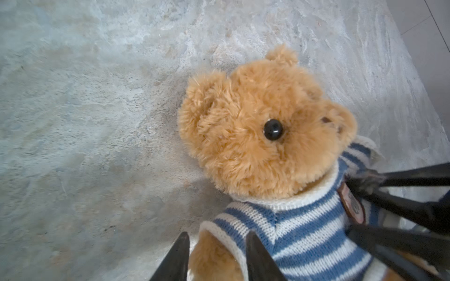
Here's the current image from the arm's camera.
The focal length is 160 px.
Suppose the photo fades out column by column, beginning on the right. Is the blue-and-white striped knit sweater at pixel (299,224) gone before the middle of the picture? Yes.
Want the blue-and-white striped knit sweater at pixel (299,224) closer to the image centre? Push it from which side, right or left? Right.
